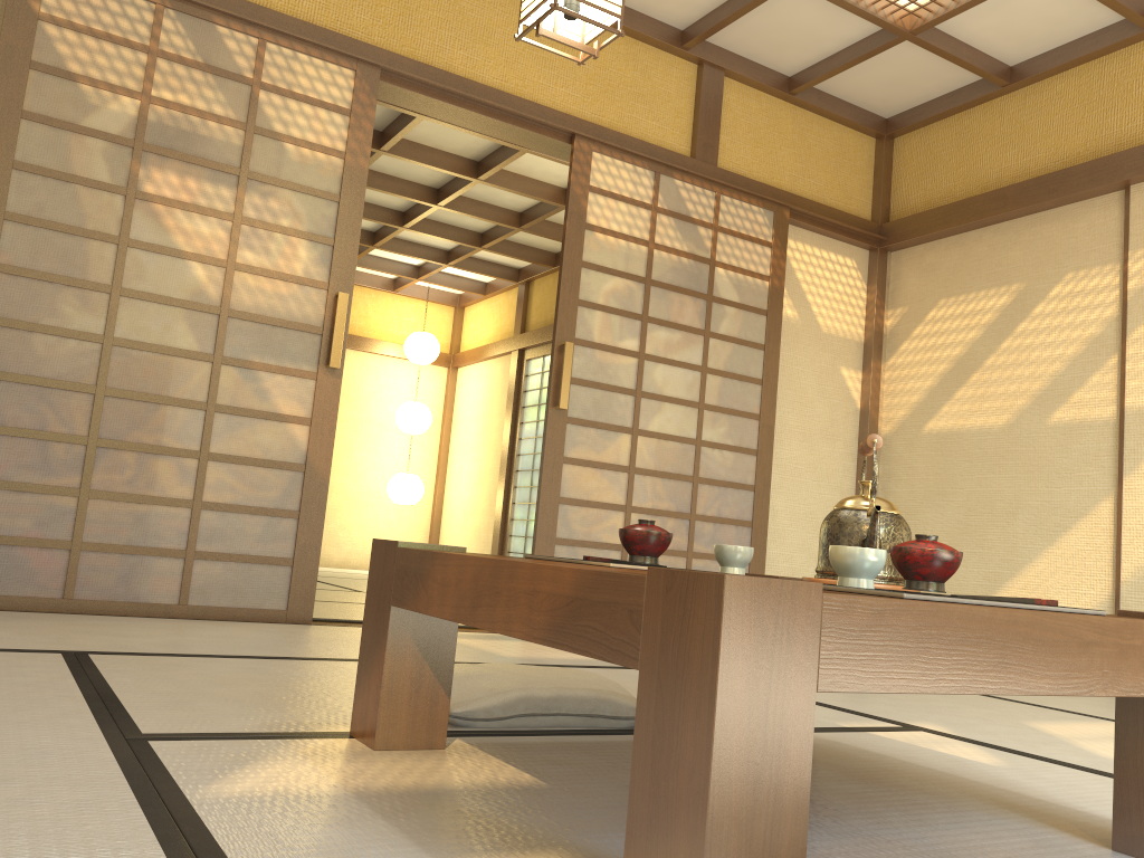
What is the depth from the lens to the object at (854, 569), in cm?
131.0
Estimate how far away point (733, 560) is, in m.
1.83
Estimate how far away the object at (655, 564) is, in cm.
183.9
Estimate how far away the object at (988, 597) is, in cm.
130.9
